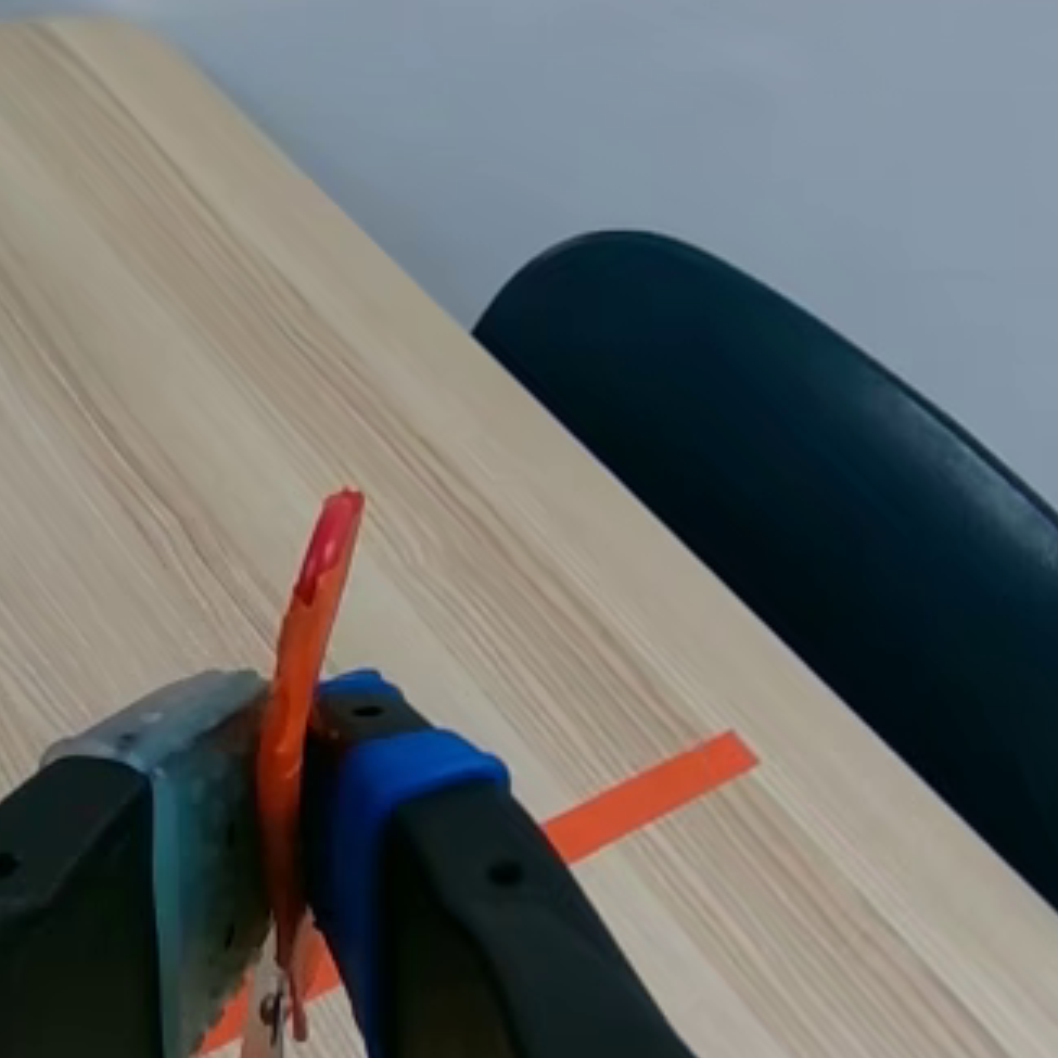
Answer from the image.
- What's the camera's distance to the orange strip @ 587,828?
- 49.2 centimeters
